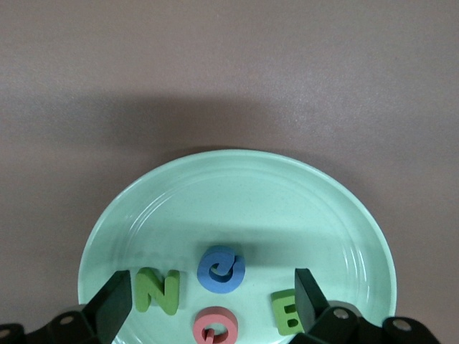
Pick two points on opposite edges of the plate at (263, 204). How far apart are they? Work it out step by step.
Real size ≈ 17.8 cm
Edges: (85, 246), (388, 246)
Size in pixels = 388 - 85 = 303 px
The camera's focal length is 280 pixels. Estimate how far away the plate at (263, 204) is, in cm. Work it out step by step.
Distance = focal length * real size / size in pixels = 280 * 17.8 / 303 = 16.4 cm
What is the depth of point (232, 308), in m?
0.20
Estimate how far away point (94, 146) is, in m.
0.18
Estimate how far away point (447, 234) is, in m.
0.19
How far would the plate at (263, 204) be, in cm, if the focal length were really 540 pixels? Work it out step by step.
Distance = focal length * real size / size in pixels = 540 * 17.8 / 303 = 31.7 cm
